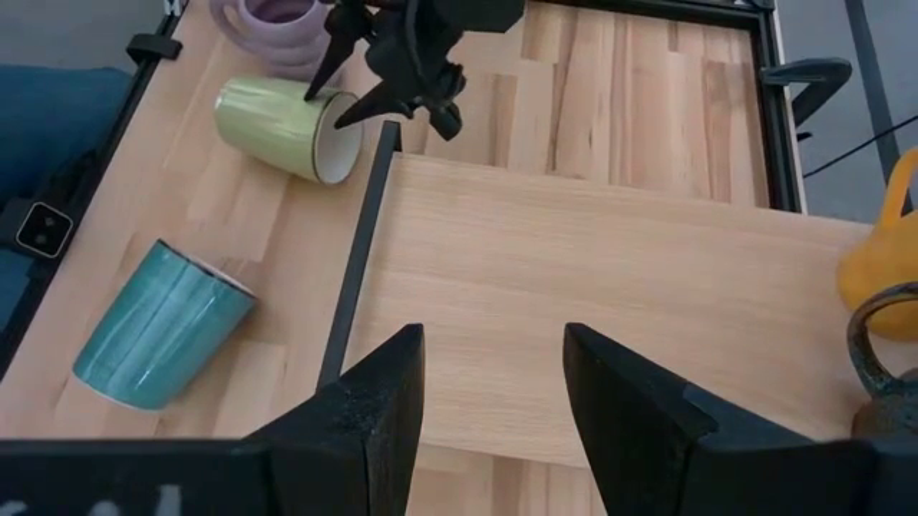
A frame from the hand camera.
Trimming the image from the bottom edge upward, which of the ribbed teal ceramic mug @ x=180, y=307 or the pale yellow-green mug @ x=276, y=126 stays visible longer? the pale yellow-green mug
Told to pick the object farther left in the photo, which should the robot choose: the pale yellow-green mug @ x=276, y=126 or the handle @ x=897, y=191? the pale yellow-green mug
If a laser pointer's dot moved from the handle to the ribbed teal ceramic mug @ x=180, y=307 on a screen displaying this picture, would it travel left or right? left
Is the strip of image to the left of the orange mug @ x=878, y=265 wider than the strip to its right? yes
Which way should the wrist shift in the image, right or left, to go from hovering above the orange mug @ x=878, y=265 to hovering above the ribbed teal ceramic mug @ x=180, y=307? left
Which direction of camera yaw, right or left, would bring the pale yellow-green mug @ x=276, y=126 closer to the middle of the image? left
